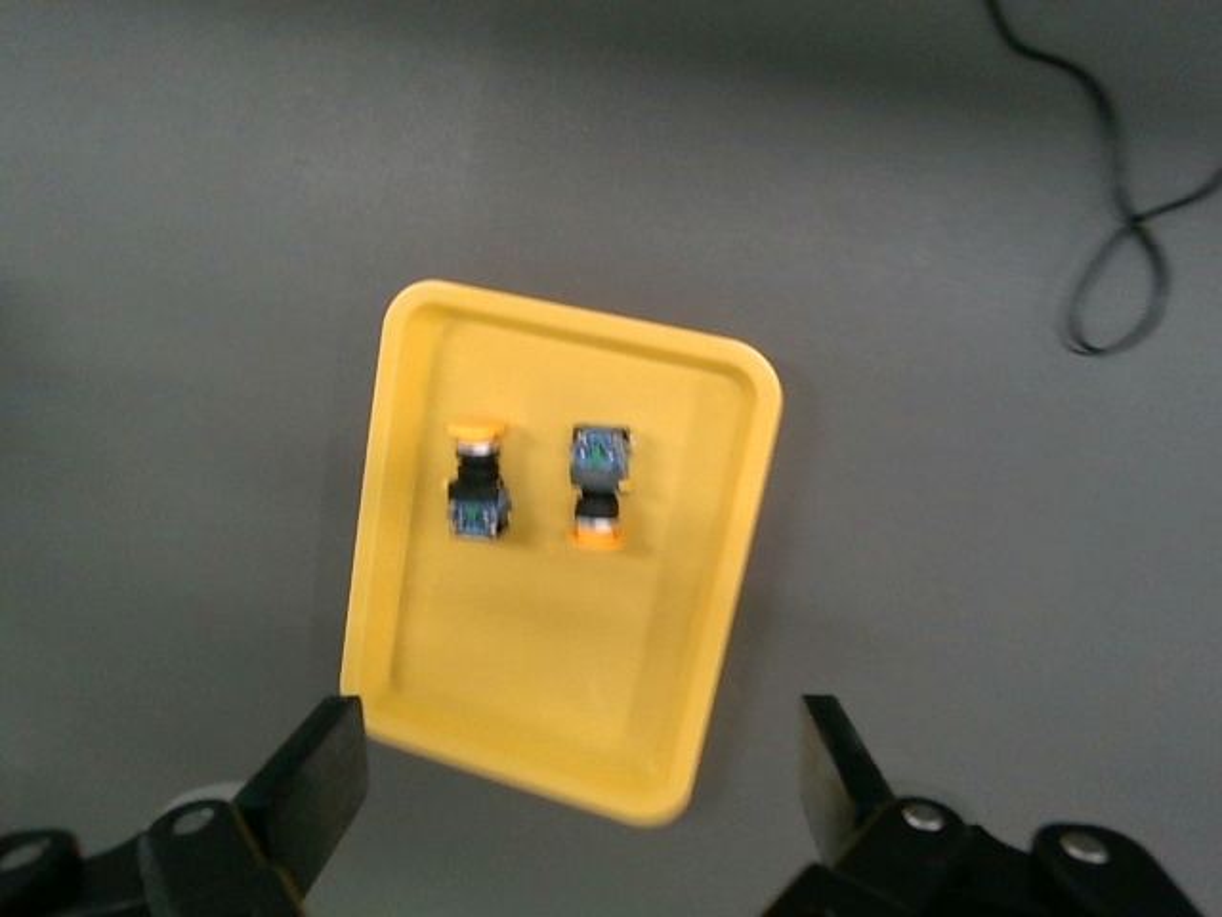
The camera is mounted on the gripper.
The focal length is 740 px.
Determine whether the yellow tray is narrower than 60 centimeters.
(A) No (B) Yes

B

